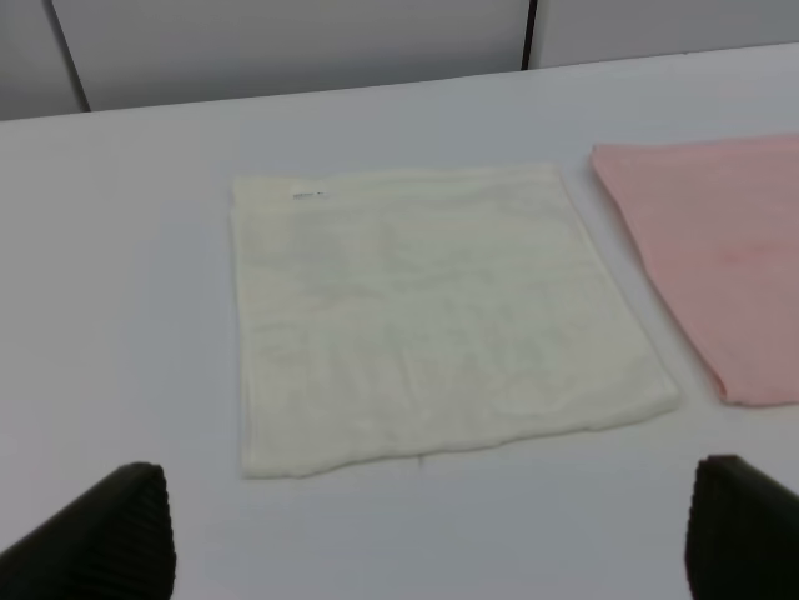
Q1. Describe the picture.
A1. A pale cream cloth and a pink cloth lie flat on a white surface, with dark gripper fingers at the bottom corners.

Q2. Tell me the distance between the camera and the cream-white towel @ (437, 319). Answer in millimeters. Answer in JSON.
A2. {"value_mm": 485}

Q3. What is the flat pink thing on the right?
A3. It is a pink cloth, partly out of view.

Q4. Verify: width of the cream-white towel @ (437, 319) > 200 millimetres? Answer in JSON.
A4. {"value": true}

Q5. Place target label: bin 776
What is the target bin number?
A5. The target bin number is 776.

